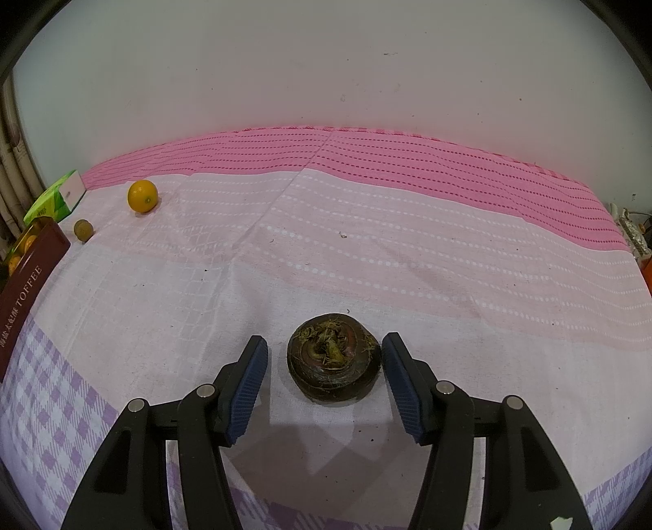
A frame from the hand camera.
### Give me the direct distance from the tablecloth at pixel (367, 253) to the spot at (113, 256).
23 centimetres

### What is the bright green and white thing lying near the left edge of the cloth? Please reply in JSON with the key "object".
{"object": "a small box or packet"}

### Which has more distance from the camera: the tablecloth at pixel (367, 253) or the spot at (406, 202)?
the spot at (406, 202)

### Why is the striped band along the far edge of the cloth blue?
It's pink, not blue.

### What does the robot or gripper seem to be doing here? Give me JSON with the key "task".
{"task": "reaching for or grasping the dark round object on the cloth"}

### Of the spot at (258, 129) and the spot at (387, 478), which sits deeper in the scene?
the spot at (258, 129)

